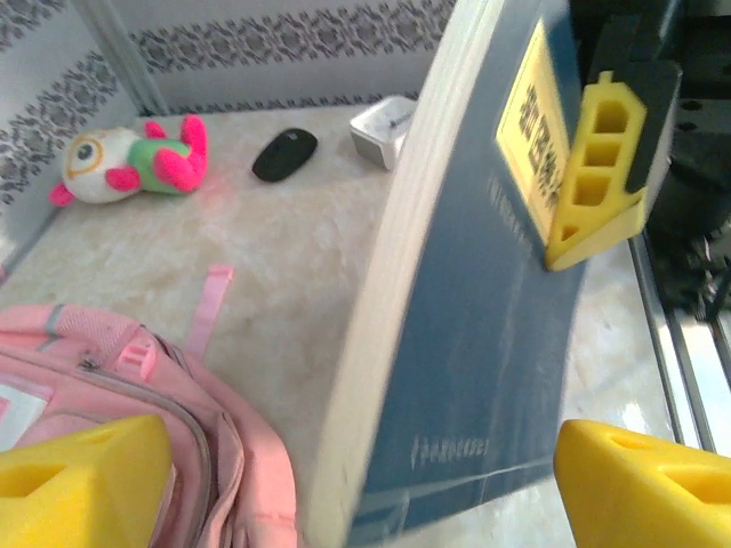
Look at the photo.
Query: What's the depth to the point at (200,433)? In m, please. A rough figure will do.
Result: 0.33 metres, roughly.
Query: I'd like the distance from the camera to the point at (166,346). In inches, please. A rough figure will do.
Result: Close to 17 inches.
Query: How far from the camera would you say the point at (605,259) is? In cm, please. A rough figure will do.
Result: The point at (605,259) sits about 42 centimetres away.
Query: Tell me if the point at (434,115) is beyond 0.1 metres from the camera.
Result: No.
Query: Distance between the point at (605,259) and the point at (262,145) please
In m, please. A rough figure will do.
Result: Approximately 0.47 metres.
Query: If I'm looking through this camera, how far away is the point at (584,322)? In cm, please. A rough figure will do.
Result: The camera is 39 centimetres from the point at (584,322).
